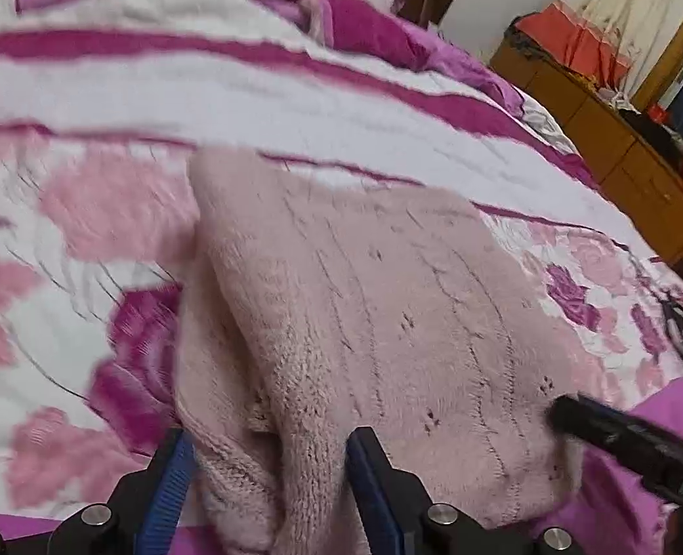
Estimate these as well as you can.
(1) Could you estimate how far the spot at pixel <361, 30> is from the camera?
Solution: 71.3 centimeters
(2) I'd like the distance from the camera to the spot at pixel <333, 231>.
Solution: 21.0 centimeters
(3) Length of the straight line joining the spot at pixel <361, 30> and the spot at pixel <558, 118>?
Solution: 164.5 centimeters
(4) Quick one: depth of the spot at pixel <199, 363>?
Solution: 13.6 centimeters
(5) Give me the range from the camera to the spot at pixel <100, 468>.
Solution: 11.9 centimeters
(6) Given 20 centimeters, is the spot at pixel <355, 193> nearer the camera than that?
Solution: no
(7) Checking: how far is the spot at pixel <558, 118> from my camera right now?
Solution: 184.5 centimeters
